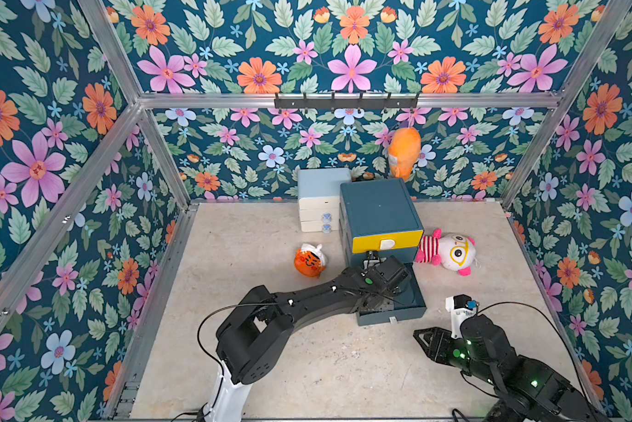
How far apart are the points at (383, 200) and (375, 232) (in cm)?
12.5
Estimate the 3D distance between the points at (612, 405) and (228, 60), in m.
1.285
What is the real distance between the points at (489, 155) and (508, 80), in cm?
25.9
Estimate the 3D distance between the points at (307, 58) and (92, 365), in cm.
92.7
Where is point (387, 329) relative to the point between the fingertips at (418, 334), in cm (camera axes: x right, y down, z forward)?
-4.7, 3.0, 14.7
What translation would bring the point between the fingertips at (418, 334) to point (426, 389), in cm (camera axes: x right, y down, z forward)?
3.3, 14.9, 5.1
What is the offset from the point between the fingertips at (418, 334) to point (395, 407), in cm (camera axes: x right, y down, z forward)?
-4.9, 18.1, 2.4
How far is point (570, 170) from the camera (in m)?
0.945
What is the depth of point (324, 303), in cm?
57.3
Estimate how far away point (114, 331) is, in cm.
89.2
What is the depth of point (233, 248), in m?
1.105
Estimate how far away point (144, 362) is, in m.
0.875
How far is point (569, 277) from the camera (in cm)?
96.2
